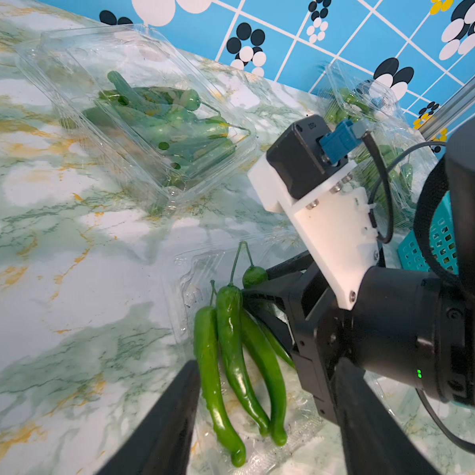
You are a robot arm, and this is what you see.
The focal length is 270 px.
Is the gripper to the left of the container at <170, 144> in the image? no
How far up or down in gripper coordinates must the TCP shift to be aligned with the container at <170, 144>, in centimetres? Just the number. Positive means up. 4.2
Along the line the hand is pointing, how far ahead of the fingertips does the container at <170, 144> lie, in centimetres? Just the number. 16.7
